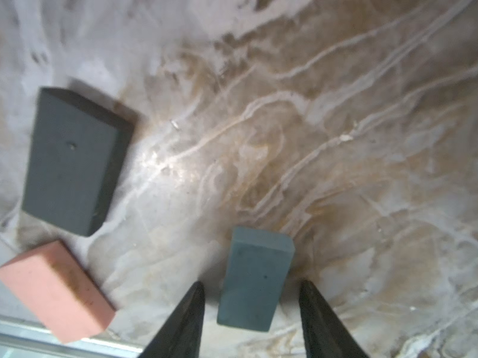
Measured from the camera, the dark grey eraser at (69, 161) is 0.07 meters away.
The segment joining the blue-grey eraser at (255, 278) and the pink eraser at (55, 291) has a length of 0.09 meters.
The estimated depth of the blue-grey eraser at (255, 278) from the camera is 0.08 meters.
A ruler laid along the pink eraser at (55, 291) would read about 0.05 meters.
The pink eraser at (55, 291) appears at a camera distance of 0.09 meters.
